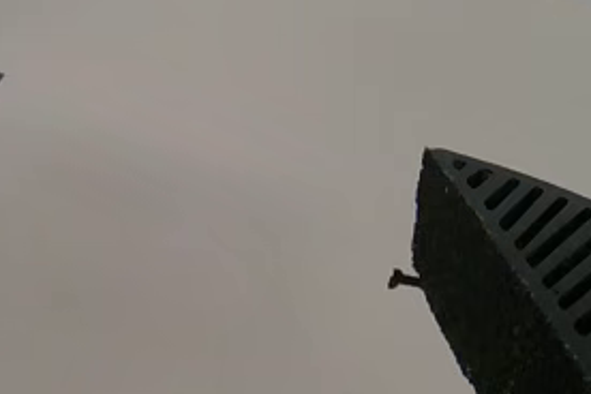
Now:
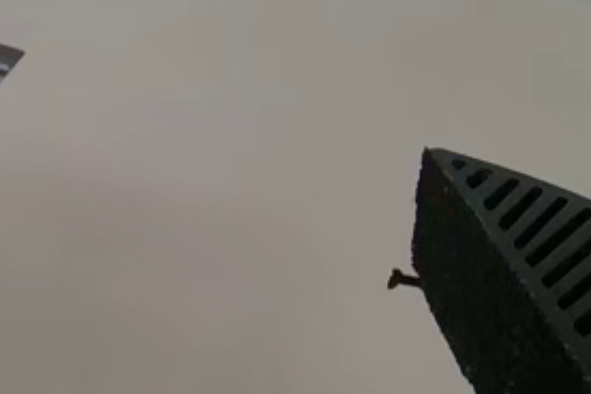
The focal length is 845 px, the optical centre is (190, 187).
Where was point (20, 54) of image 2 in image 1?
[0, 76]
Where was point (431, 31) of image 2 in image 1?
[433, 37]
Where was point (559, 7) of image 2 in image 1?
[568, 8]
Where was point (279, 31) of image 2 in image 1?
[273, 41]
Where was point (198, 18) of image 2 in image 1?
[188, 29]
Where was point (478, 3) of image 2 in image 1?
[482, 5]
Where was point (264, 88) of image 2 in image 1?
[258, 105]
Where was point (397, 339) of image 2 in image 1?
[401, 379]
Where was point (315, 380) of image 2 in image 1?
out of view
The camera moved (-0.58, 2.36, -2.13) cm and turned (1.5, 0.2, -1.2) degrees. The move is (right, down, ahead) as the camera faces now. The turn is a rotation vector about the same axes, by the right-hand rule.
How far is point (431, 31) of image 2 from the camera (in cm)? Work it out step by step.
Match in image 1: (433, 37)
Lens distortion: small
Without the rotation = (433, 37) rotated by (-1.5, -0.2, 1.2) degrees = (432, 65)
Parallax in y = 65 - 31 = 34 px
Pixels from centre = 65 - 187 = -122 px
Depth = (focal length · move down - pixels from centre · move ahead) / parallax = (845 · 2.36 - (-122) · (-2.13)) / 34 = (1994.2 - 259.86) / 34 = 1734.34 / 34 = 51.0 cm
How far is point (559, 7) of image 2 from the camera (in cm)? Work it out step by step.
Match in image 1: (568, 8)
Lens distortion: small
Without the rotation = (568, 8) rotated by (-1.5, -0.2, 1.2) degrees = (566, 39)
Parallax in y = 39 - 7 = 32 px
Pixels from centre = 39 - 187 = -148 px
Depth = (focal length · move down - pixels from centre · move ahead) / parallax = (845 · 2.36 - (-148) · (-2.13)) / 32 = (1994.2 - 315.24) / 32 = 1678.96 / 32 = 52.5 cm
